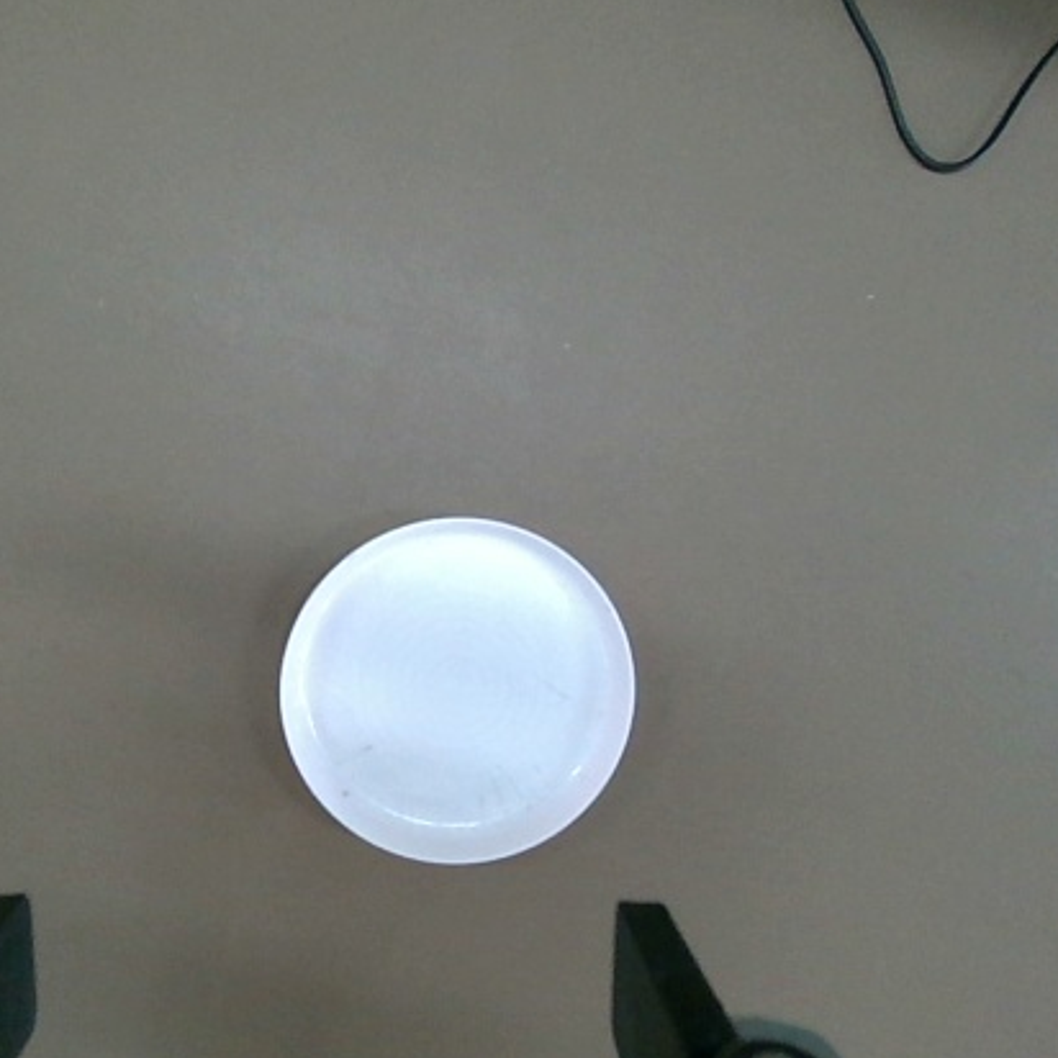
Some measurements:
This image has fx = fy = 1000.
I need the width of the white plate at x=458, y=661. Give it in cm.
18.6 centimeters

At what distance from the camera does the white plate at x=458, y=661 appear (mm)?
528 millimeters

